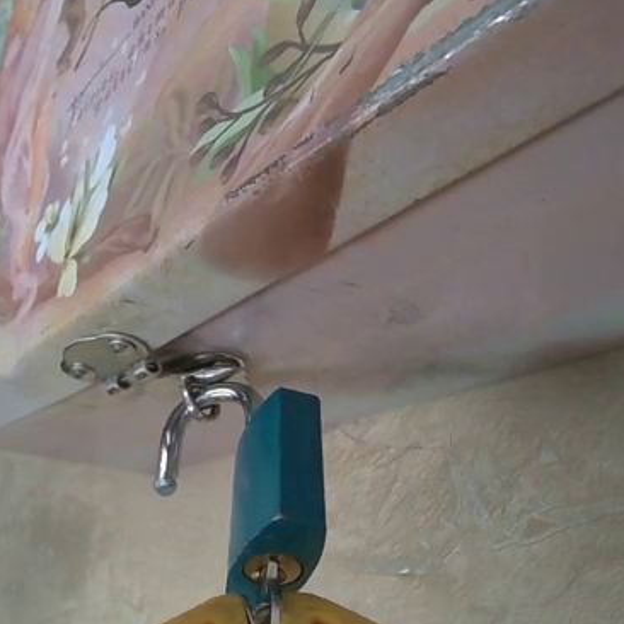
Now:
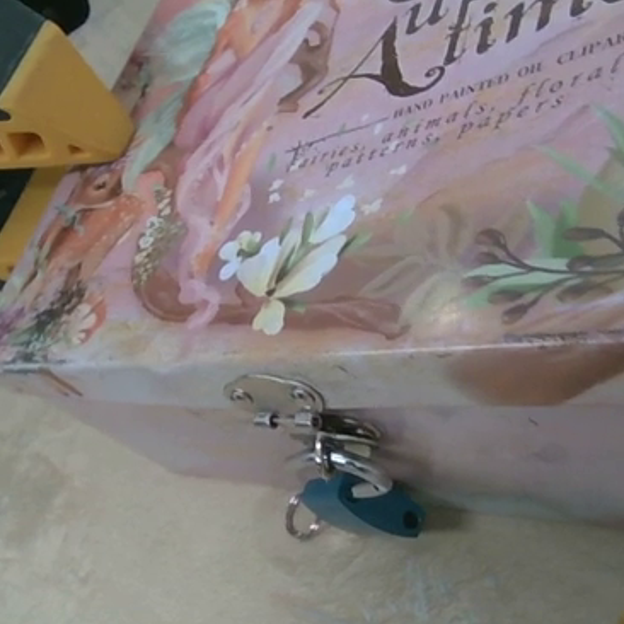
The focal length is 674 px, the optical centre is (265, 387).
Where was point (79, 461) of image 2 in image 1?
[102, 488]
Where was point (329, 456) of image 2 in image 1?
moved
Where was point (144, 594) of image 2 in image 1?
[196, 601]
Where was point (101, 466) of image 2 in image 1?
[122, 485]
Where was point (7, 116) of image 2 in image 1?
moved
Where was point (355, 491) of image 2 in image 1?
moved
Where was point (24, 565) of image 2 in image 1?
[83, 611]
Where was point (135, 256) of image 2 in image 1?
moved
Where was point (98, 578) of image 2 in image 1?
[150, 601]
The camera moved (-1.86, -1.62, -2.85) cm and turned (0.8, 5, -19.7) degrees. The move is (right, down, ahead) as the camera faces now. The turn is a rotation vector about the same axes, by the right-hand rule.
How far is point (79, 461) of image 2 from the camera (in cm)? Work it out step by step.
Same point in image 1: (102, 488)
Lens distortion: small
Without the rotation = (102, 488) rotated by (-0.8, -5, 19.7) degrees = (12, 427)
Shift in x = 12 - 79 = -67 px
Pixels from centre = 12 - 265 = -253 px
Depth = (focal length * move right - pixels from centre * move ahead) / shift = (674 * (-1.86) - (-253) * (-2.85)) / (-67) = (-1253.64 - 721.05) / (-67) = -1974.69 / (-67) = 29.5 cm
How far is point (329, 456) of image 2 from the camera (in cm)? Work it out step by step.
Same point in image 1: it moved, so can't triangulate
Depth by eye ~ 15.0 cm
